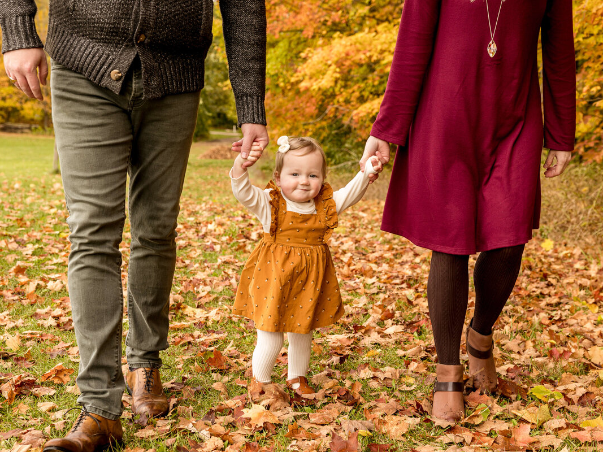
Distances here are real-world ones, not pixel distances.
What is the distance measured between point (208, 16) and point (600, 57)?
16.9ft

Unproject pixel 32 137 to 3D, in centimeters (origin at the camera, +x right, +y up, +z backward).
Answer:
(-1482, 487, -3309)

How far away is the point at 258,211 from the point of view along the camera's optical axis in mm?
2575

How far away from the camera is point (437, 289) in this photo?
98.7 inches

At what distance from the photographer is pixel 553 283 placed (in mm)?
5089

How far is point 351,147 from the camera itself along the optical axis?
13650 millimetres

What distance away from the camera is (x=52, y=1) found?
6.85 feet

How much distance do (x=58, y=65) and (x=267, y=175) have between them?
1506 cm

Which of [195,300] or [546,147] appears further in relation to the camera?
[195,300]

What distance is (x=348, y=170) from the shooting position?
42.9ft

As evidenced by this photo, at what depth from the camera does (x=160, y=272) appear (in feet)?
8.34

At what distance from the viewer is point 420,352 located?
3.36 metres

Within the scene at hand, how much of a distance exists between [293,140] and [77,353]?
1680 millimetres

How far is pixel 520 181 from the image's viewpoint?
2344 mm

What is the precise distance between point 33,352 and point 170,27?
6.64 feet

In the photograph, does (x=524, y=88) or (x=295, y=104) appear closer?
(x=524, y=88)

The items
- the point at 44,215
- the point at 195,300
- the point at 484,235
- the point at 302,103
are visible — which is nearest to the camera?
the point at 484,235

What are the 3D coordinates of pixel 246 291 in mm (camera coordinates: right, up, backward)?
(-248, -298, -2698)

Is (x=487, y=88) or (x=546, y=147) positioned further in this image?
(x=546, y=147)

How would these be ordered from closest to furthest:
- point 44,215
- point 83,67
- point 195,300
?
point 83,67
point 195,300
point 44,215

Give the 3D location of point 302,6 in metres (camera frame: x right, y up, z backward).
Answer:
(0.01, 4.13, -11.17)

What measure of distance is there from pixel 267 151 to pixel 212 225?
11037 mm

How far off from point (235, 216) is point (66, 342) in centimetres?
509
